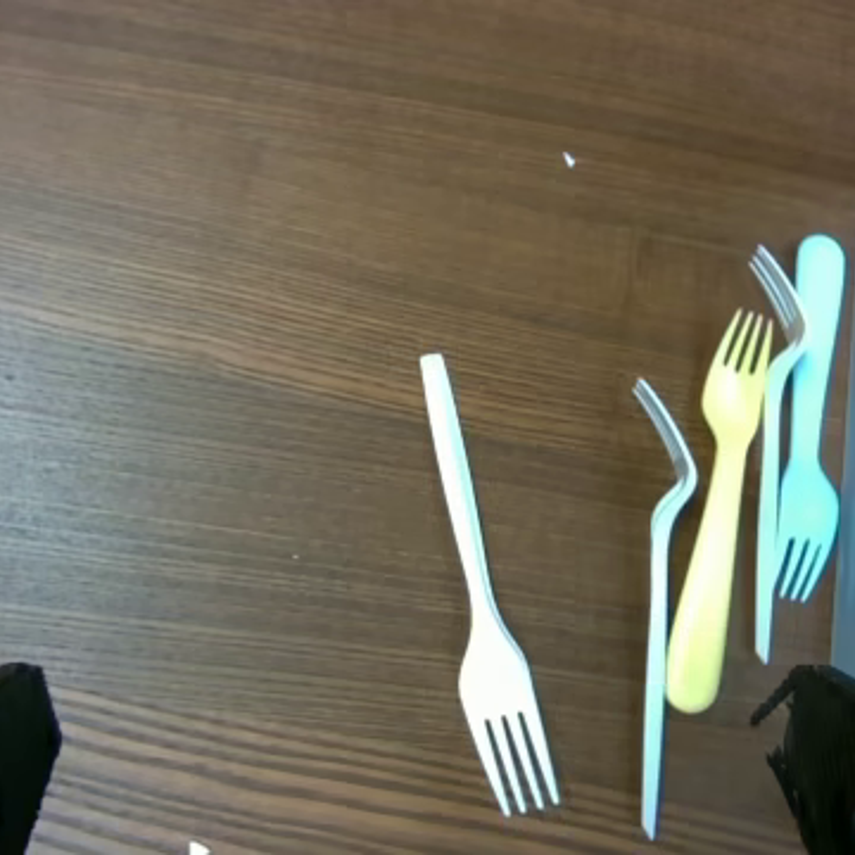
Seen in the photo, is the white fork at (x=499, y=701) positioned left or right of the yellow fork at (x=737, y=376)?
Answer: left
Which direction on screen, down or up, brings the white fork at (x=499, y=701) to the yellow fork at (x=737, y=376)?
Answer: up
